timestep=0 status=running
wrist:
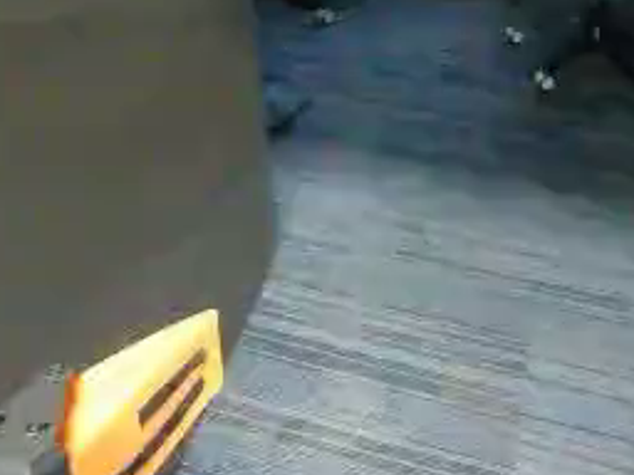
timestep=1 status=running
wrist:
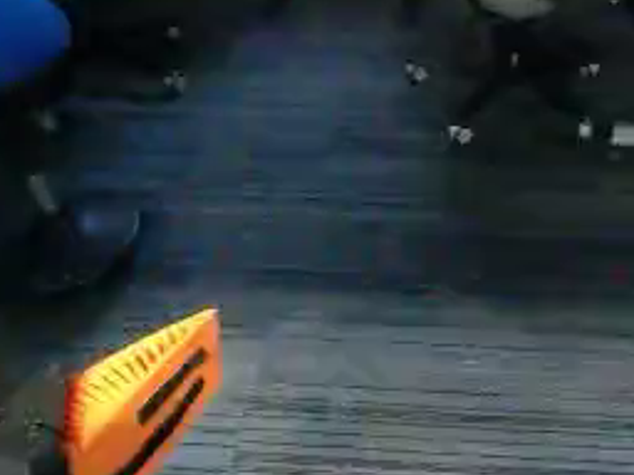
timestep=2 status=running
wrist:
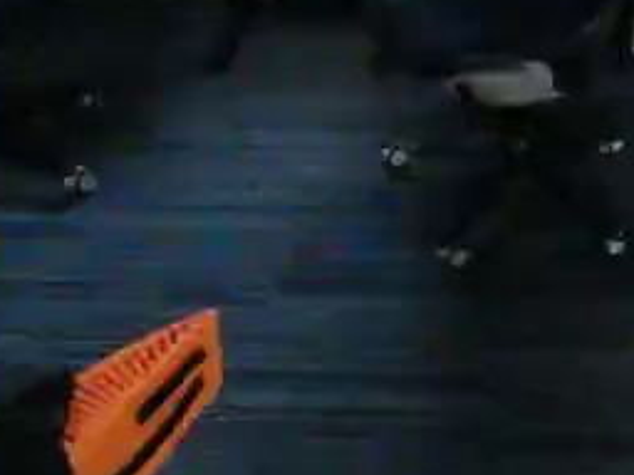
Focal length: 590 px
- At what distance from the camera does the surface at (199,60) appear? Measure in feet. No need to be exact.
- 7 ft
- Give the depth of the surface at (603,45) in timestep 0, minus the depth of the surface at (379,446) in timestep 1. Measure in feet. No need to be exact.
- 3 ft
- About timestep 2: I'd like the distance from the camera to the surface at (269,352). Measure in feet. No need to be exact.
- 4 ft
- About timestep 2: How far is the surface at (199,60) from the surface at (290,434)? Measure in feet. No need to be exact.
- 4 ft
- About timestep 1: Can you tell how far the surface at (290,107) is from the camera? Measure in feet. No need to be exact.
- 6 ft
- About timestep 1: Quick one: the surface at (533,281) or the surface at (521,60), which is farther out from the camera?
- the surface at (521,60)
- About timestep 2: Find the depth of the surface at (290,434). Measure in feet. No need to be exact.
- 4 ft
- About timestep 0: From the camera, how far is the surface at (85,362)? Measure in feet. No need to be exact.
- 3 ft
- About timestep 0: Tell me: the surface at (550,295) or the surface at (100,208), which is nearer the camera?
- the surface at (100,208)
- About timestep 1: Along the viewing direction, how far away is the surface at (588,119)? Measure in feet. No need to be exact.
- 5 ft
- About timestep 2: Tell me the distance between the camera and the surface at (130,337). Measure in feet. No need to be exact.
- 4 ft
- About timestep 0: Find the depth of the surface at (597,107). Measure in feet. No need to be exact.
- 6 ft
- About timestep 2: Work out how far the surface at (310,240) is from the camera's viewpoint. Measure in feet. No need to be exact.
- 4 ft
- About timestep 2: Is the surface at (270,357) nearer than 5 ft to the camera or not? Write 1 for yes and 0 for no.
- 1
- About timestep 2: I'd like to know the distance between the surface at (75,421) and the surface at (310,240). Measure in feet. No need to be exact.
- 4 ft
